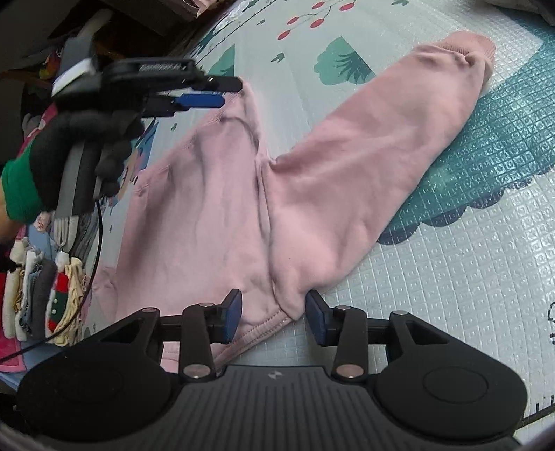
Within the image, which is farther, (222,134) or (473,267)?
(222,134)

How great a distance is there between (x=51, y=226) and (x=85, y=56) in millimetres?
672

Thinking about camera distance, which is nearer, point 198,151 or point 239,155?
point 239,155

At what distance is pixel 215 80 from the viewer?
231 mm

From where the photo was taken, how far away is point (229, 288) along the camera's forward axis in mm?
206

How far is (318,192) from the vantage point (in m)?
0.182

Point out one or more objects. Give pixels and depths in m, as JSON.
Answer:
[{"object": "patterned play mat", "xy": [469, 284], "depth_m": 0.108}, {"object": "pink sweatshirt", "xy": [220, 207], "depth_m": 0.257}]

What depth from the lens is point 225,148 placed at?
289 millimetres

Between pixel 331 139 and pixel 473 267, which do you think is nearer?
pixel 473 267

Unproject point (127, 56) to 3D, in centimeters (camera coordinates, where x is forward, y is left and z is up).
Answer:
(94.4, 74.4, 86.2)

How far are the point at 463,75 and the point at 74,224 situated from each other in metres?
0.876

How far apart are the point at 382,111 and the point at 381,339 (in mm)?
154

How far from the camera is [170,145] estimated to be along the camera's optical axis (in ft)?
1.441

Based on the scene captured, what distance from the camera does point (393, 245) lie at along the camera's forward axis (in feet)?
0.472

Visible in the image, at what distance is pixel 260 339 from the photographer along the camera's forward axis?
0.175m

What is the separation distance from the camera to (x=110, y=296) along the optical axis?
15.85 inches

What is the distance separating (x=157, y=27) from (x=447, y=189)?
168.9cm

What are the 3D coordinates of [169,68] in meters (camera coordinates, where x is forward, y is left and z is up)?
(0.182, 0.092, 0.137)
